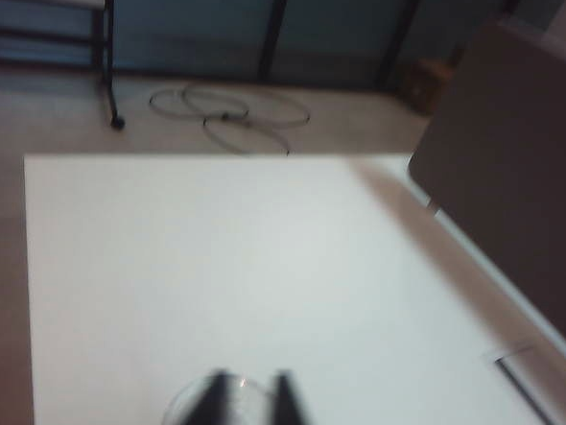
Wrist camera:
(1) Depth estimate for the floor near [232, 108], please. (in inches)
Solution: I'd estimate 104.9 in.
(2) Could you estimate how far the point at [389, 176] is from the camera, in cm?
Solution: 96.5 cm, roughly.
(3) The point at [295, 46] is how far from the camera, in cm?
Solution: Somewhere near 298.8 cm.
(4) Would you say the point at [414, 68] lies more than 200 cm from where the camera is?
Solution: Yes
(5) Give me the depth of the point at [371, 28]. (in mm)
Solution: Depth: 3111 mm.
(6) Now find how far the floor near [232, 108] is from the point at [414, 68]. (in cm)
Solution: About 162.6 cm apart.
